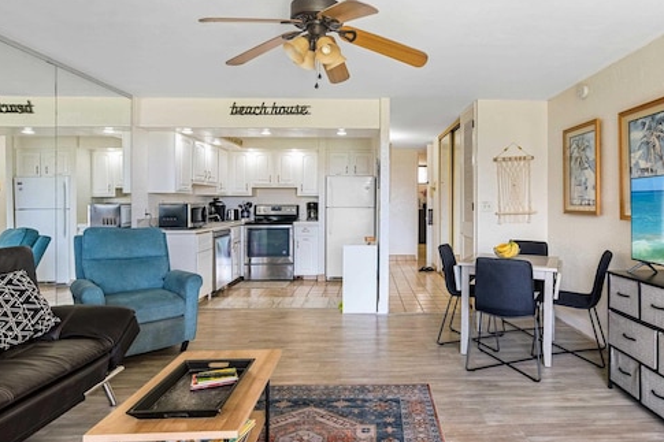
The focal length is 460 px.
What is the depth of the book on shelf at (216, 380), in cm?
200.4
